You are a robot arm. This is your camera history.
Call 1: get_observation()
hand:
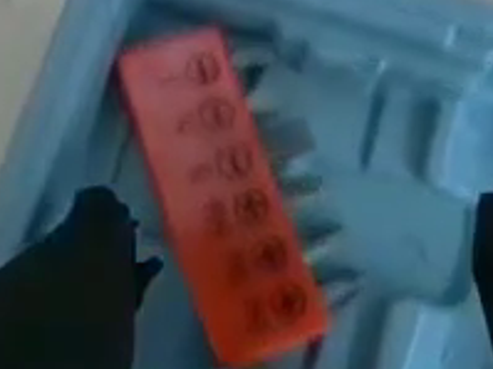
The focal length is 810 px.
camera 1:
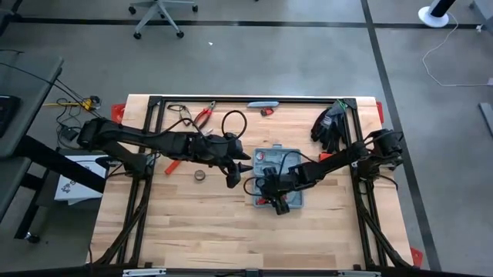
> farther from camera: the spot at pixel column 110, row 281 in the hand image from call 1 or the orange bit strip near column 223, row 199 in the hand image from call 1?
The orange bit strip near column 223, row 199 in the hand image from call 1.
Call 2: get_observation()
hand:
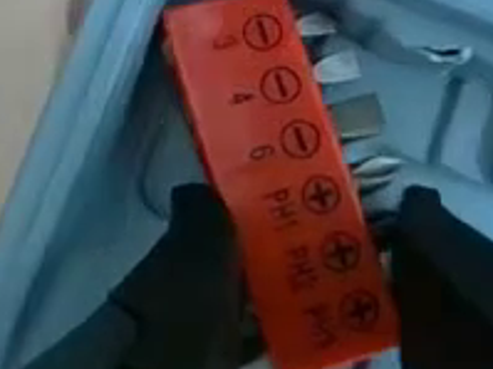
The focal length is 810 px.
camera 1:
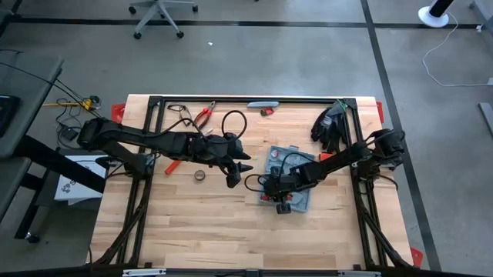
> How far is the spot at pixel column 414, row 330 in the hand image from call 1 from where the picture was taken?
12.6 cm.
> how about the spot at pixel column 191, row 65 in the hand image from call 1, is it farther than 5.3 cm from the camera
Yes.
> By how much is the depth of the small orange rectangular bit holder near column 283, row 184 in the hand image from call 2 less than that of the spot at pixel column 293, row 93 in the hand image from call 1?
3.4 cm.
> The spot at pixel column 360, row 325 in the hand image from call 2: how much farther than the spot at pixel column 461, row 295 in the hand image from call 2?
2.2 cm.
